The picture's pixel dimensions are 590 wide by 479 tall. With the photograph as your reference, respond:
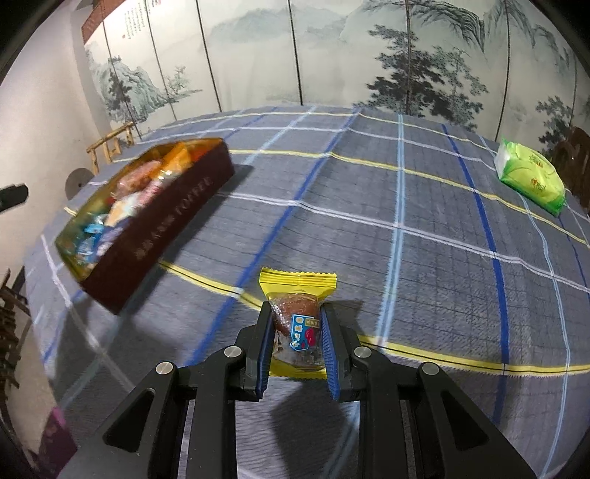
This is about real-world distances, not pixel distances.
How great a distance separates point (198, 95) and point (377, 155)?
131.9cm

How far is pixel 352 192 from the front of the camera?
22.7cm

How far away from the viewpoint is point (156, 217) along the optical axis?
187 millimetres

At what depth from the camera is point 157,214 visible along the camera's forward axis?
18.7cm

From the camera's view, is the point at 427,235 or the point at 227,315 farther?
the point at 427,235

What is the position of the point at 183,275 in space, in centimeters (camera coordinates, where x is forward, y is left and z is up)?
(17.8, 9.7, -2.2)

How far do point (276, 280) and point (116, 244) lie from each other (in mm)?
149

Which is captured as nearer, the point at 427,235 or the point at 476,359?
the point at 476,359

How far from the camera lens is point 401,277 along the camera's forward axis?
0.155 meters

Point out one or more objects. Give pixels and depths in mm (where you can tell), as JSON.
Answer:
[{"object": "green tissue pack", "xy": [531, 177]}, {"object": "yellow snack packet", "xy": [298, 291], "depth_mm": 116}]

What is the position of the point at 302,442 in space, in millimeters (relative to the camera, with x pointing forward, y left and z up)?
(92, -3, -107)

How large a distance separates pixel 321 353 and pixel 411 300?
84mm

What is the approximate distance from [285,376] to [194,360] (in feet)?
0.233

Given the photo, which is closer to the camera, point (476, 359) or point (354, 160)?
point (476, 359)

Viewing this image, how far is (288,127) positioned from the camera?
38.1 cm

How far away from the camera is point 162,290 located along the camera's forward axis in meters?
0.170

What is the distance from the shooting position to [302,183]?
246 millimetres

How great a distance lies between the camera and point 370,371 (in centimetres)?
6.5
